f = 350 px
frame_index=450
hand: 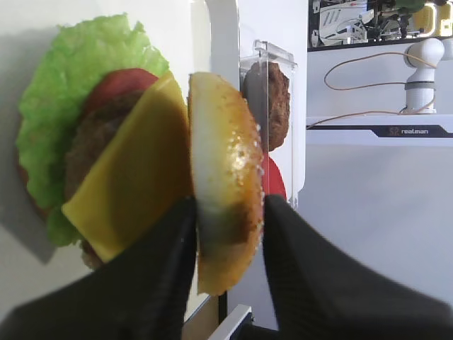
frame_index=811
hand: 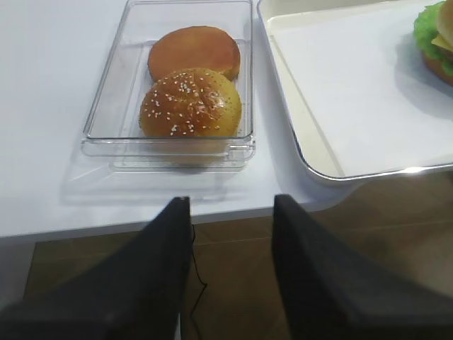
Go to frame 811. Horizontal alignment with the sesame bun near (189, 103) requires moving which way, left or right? left
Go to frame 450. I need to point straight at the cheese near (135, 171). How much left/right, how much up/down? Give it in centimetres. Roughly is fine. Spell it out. four centimetres left; two centimetres up
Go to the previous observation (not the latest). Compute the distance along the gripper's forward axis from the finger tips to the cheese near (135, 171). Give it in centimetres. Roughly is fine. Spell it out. two centimetres
